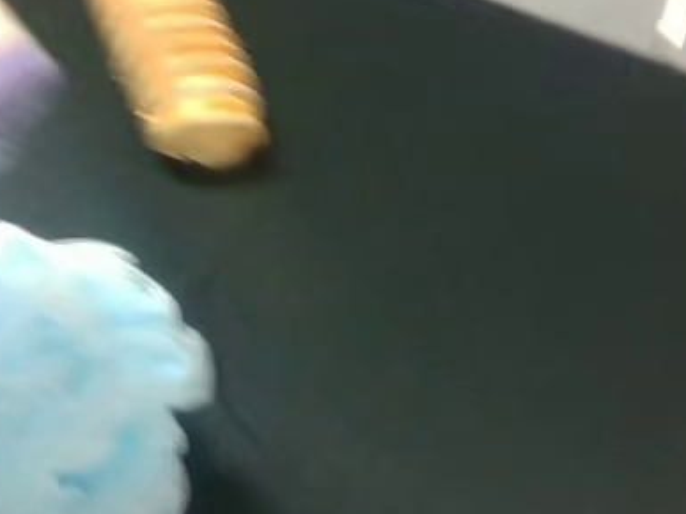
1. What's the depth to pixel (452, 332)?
around 0.487 meters
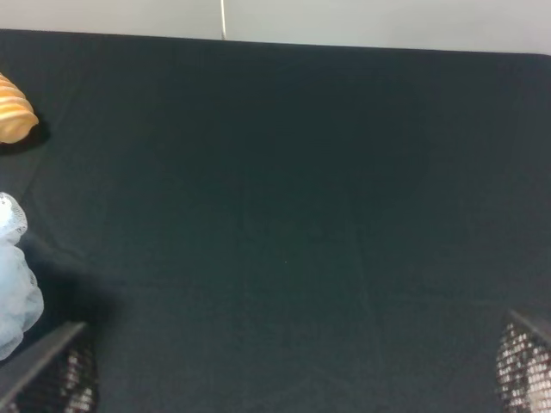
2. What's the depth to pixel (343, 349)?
around 0.384 meters
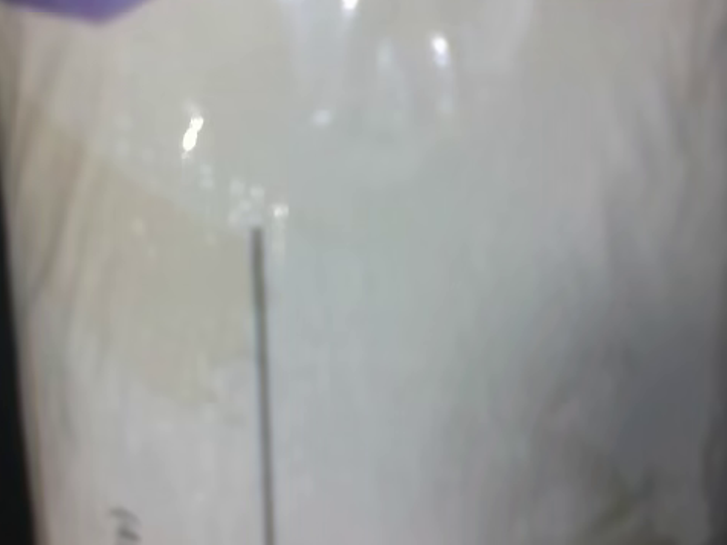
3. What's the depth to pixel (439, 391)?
around 0.084 meters
